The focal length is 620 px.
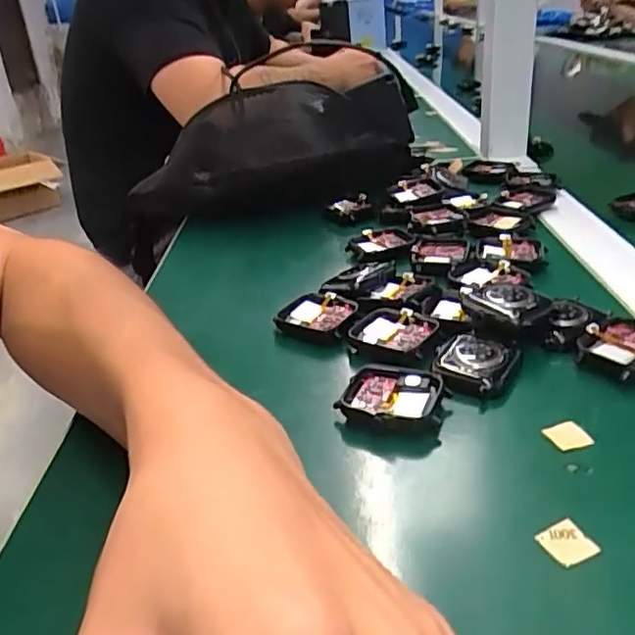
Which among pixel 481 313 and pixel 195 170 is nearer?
pixel 481 313

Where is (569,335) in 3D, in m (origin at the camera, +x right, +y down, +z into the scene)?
(0.130, 0.009, 0.320)

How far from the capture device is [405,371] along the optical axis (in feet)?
0.976

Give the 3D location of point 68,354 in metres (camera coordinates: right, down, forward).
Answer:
(-0.113, 0.017, 0.281)

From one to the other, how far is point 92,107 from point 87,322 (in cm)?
86.3

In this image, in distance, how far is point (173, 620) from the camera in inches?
5.23

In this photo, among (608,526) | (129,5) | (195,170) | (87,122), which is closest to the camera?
(608,526)

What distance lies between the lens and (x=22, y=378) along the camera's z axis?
73.38 inches

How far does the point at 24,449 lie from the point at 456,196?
5.567 feet

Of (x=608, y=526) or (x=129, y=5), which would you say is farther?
(x=129, y=5)

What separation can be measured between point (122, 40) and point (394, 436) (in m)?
0.852

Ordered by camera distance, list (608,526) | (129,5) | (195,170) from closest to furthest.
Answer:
(608,526) → (195,170) → (129,5)

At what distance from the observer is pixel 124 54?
36.27 inches

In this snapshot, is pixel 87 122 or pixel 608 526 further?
pixel 87 122

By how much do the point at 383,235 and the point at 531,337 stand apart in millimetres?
166

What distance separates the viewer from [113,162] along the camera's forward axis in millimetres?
1069

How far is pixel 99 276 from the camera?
0.319 metres

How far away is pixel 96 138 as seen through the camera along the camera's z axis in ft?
3.474

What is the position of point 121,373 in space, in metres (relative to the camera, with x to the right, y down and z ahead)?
(-0.073, 0.021, 0.231)

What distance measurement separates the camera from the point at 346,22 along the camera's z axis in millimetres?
2071

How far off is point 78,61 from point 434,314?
0.895 m

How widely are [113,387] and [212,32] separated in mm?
834

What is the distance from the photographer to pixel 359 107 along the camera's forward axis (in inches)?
26.61
